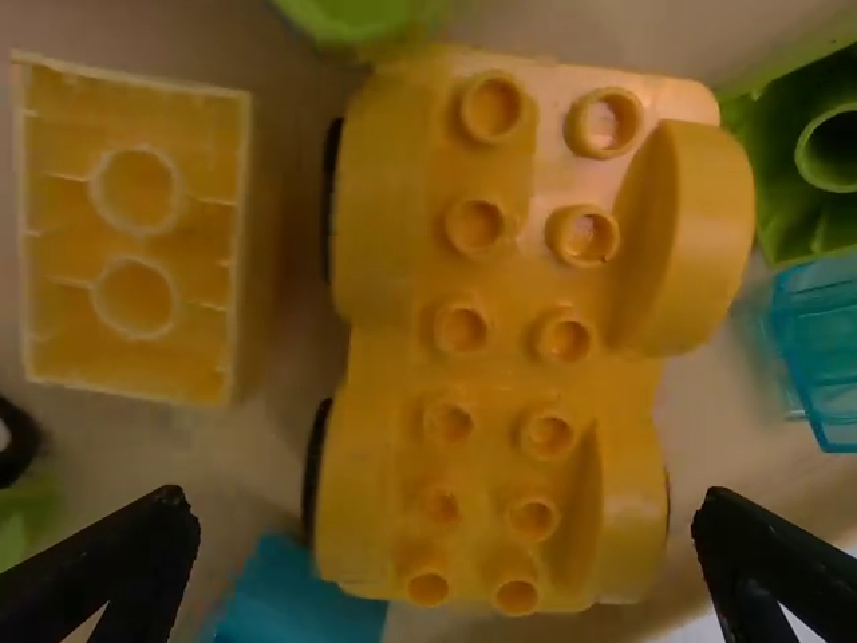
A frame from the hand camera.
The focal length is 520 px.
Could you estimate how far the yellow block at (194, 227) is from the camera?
7.8 centimeters
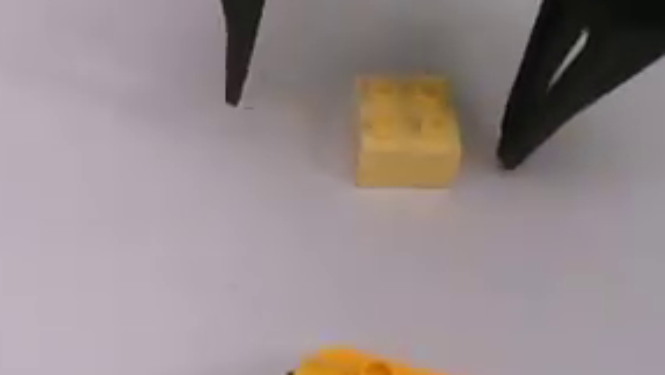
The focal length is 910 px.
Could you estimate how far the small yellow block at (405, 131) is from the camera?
29.9 centimeters
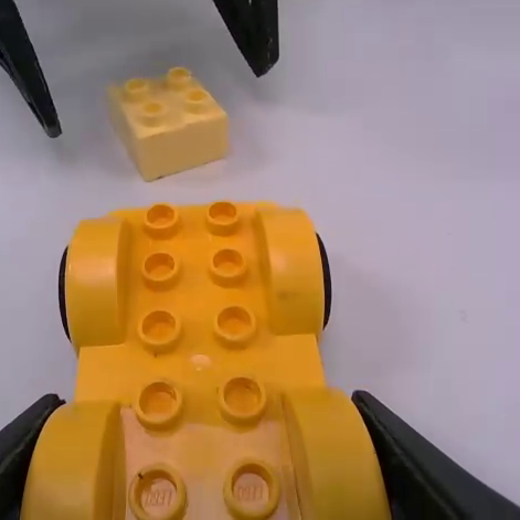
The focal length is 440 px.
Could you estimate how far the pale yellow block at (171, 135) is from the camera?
14.4 centimeters
